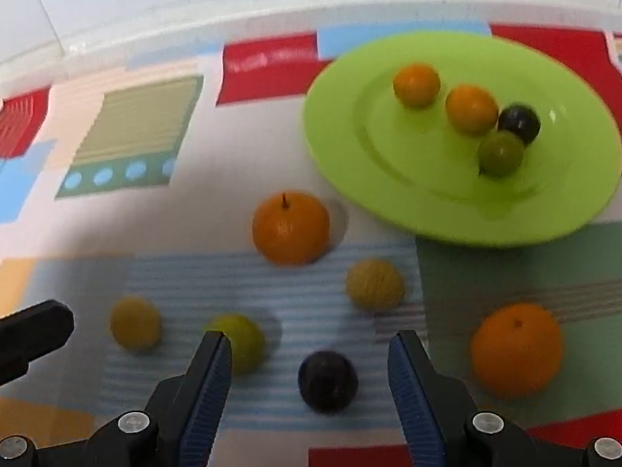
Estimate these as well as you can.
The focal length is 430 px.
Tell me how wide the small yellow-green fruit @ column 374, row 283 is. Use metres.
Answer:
0.027
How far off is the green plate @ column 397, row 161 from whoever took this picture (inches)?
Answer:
10.1
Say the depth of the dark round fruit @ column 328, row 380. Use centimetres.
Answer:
16.5
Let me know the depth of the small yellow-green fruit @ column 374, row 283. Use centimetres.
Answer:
19.1
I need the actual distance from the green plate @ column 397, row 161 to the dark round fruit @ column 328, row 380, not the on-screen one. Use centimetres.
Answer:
14.5
